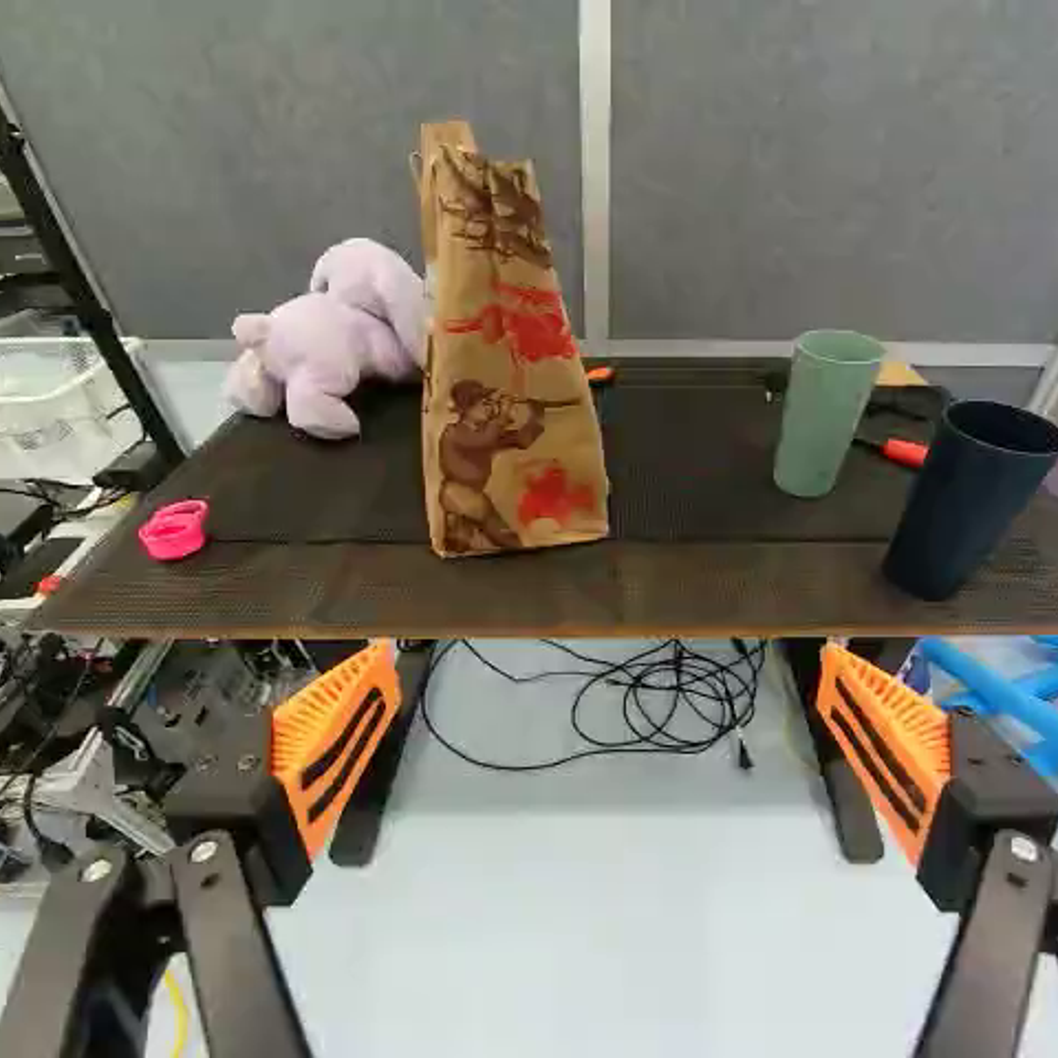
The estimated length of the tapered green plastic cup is 0.18 meters.
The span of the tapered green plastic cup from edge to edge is 0.07 meters.
